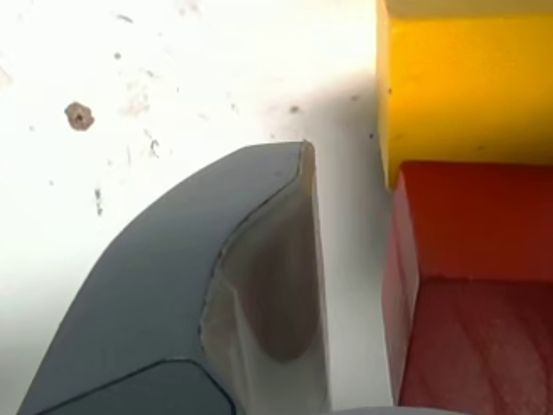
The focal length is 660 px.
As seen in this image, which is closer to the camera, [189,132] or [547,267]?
[547,267]

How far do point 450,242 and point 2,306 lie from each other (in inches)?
6.67

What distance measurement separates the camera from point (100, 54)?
0.178 metres

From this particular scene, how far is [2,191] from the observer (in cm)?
20.4

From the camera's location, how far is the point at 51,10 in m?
0.172

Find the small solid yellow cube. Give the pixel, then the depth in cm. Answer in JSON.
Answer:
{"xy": [483, 63], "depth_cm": 13.0}

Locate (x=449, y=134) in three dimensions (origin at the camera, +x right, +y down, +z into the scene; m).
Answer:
(0.037, -0.016, 0.140)

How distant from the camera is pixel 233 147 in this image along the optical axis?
19.0cm

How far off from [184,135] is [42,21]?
0.155 feet

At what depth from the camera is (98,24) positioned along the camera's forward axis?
0.173 metres

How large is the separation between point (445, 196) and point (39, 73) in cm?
11.6

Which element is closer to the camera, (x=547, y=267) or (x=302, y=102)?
(x=547, y=267)

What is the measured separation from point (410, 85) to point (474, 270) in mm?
42

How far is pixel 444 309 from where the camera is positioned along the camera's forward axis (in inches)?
4.56

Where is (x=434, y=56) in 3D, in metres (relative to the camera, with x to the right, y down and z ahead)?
(0.032, -0.030, 0.130)

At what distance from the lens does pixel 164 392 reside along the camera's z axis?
0.237 ft

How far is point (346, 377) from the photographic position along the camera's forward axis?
9.34 inches

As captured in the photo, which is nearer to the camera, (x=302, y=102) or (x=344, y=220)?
(x=302, y=102)
